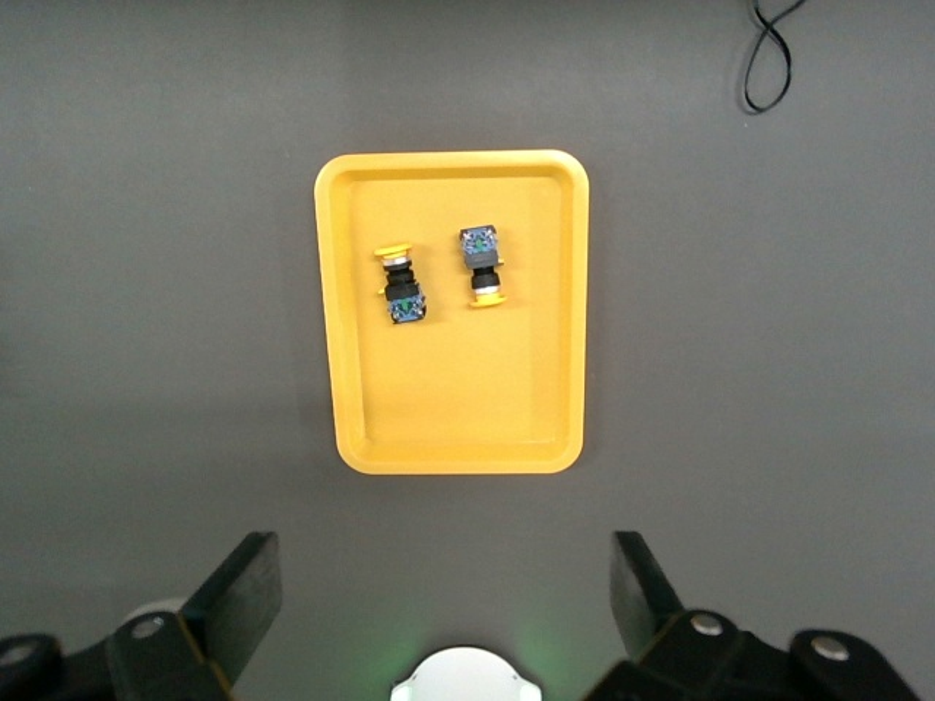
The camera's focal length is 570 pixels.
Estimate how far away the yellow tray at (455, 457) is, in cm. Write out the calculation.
Physical size ≈ 33.3 cm
Opposite edges: (452, 152), (452, 473)
Size in pixels = 473 - 152 = 321 px
Distance = focal length * physical size / size in pixels = 570 * 33.3 / 321 = 59.1 cm
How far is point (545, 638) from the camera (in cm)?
69.4
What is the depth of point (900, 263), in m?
0.569
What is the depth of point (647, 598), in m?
0.115
